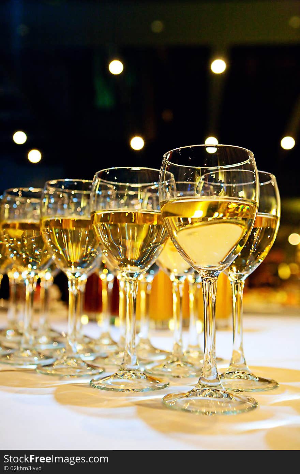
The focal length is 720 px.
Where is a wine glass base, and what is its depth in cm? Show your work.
Position in the image: (210, 402)
Opposite edges: (162, 399), (257, 404)
Apparent span = √((257 - 162)² + (404 - 399)²) = 95 px
Actual span ≈ 6.4 cm
Distance from the camera = focal length · actual span / apparent span = 720 · 6.4 / 95 = 48.5 cm
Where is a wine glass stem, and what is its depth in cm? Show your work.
Position in the image: (209, 334)
Opposite edges: (209, 275), (209, 387)
Apparent span = 387 - 275 = 112 px
Actual span ≈ 7.9 cm
Distance from the camera = focal length · actual span / apparent span = 720 · 7.9 / 112 = 50.8 cm
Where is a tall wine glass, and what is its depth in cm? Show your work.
Position in the image: (208, 245)
Opposite edges: (208, 414), (210, 147)
Apparent span = √((210 - 208)² + (414 - 147)²) = 267 px
Actual span ≈ 19.1 cm
Distance from the camera = focal length · actual span / apparent span = 720 · 19.1 / 267 = 51.5 cm
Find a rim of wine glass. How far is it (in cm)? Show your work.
Position in the image: (209, 146)
Opposite edges: (163, 156), (253, 156)
Apparent span = 253 - 163 = 90 px
Actual span ≈ 6.5 cm
Distance from the camera = focal length · actual span / apparent span = 720 · 6.5 / 90 = 52.0 cm
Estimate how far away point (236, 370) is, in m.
0.59
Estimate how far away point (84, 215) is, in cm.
65.0
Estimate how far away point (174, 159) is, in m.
0.53
